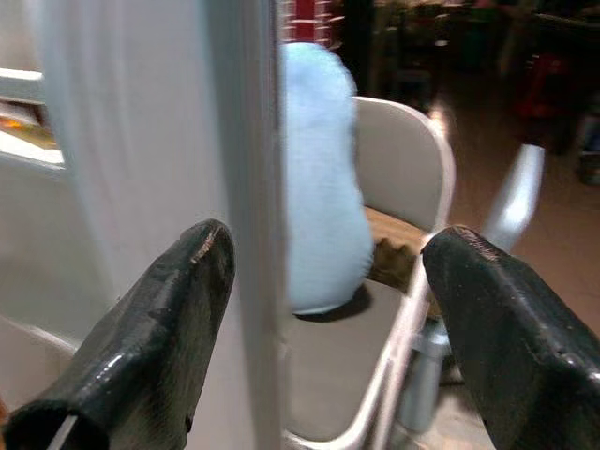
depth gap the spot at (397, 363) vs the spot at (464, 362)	0.47 m.
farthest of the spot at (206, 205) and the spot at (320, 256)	The spot at (320, 256).
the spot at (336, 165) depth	0.55 m.
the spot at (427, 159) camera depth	0.55 m.
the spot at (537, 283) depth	0.07 m.
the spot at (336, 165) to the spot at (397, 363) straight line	0.30 m.
